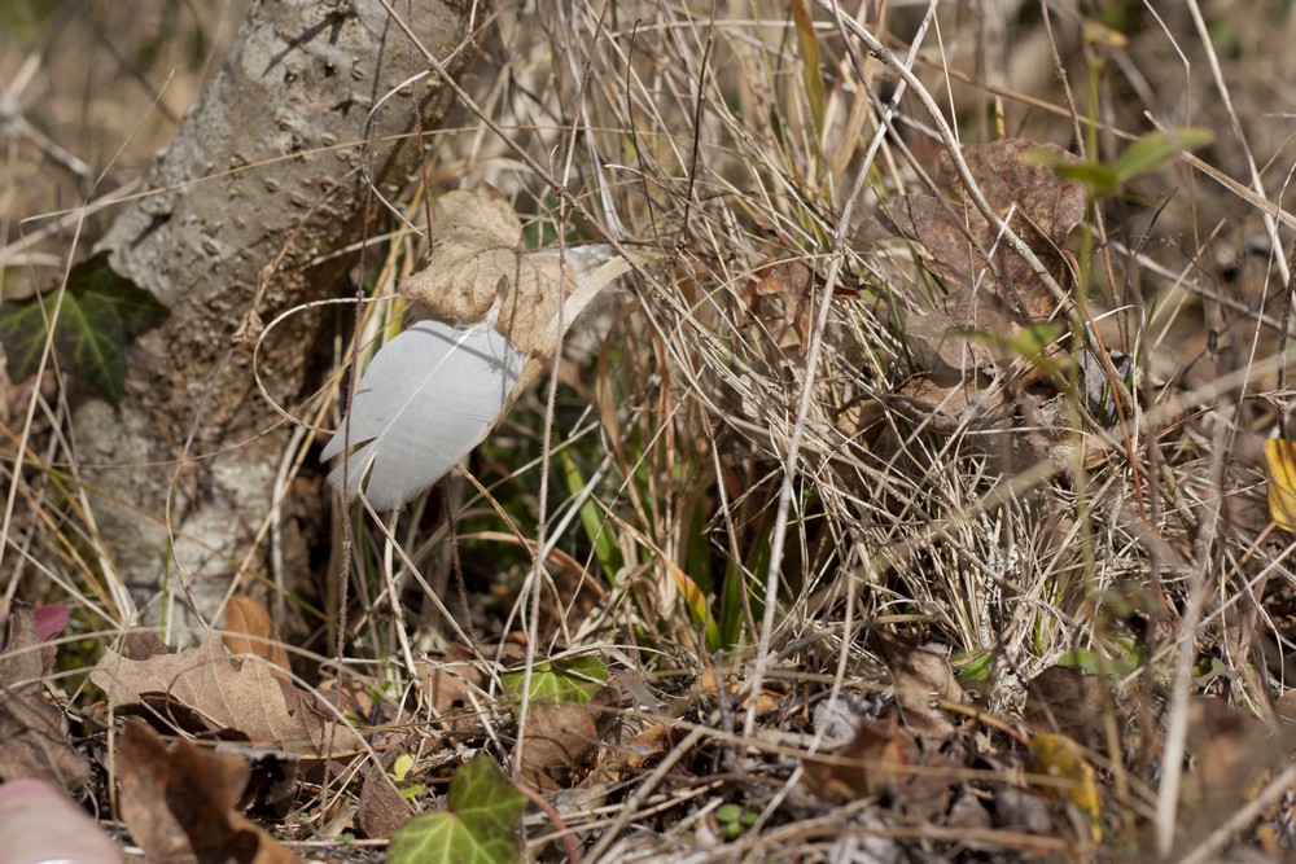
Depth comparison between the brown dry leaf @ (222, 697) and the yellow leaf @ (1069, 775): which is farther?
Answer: The brown dry leaf.
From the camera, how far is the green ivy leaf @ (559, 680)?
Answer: 43.6 centimetres.
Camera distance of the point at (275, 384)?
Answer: 53.1 centimetres.
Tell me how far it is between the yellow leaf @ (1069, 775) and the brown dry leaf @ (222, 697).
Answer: 22.6 centimetres.
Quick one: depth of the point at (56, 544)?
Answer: 52.6 centimetres.
